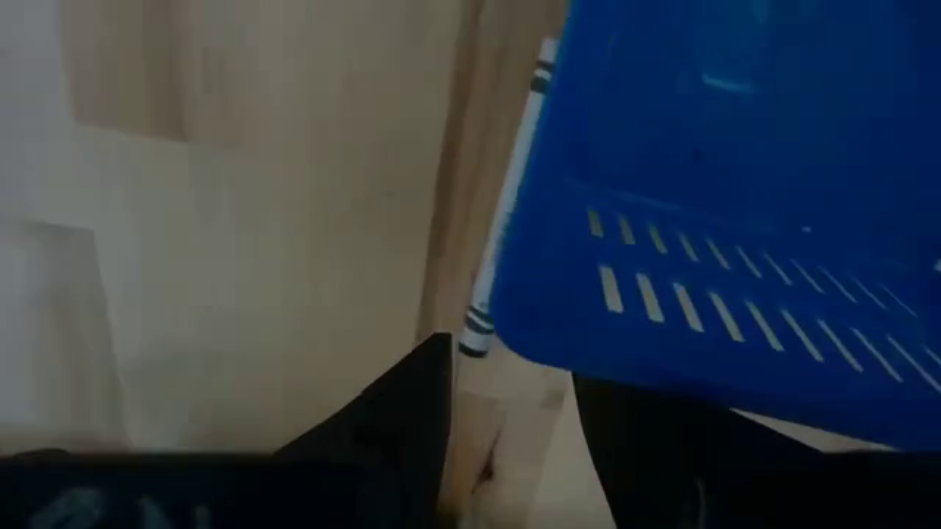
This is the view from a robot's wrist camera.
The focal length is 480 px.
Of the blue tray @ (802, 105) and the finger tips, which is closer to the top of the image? the blue tray @ (802, 105)
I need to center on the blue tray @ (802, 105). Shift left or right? right
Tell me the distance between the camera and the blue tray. 10.2 centimeters
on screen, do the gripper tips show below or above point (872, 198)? below
